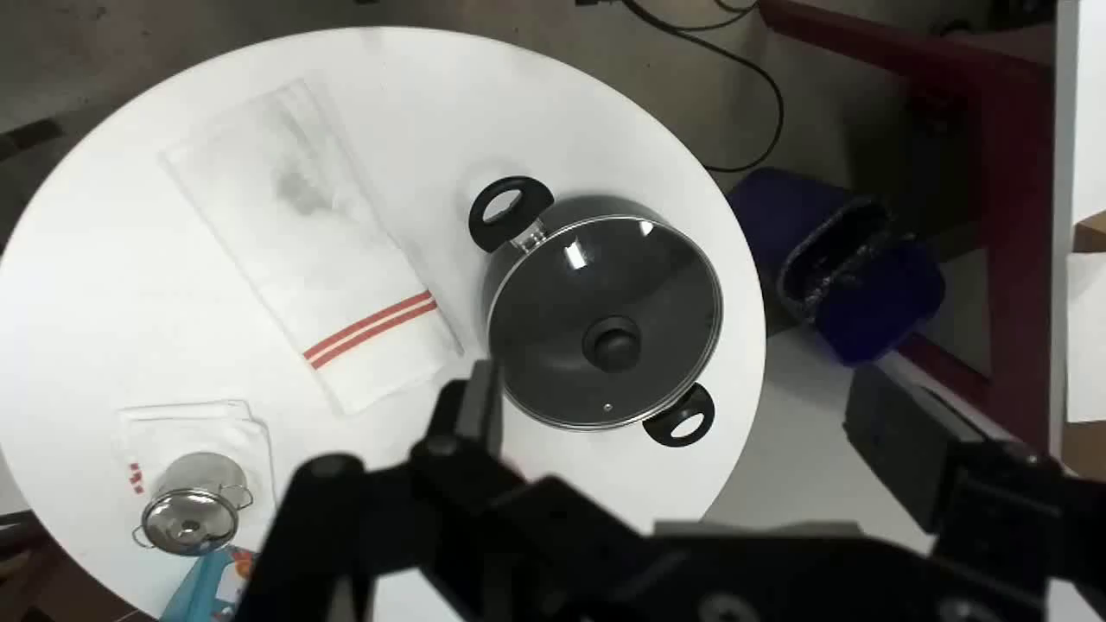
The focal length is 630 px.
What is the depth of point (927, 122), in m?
1.621
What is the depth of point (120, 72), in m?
1.227
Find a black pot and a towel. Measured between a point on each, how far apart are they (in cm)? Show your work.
Black pot: at (595, 285), depth ≈ 60.4 cm
Towel: at (311, 250), depth ≈ 64.6 cm
Difference across the image ≈ 28.9 cm
Depth difference = 64.6 − 60.4 = 4.2 cm
Straight-line distance = √(difference across the image² + depth difference²) = √(28.9² + 4.2²) = 29.2 cm
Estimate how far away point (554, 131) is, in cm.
63.8
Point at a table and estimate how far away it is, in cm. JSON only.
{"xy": [86, 285], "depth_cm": 62.5}
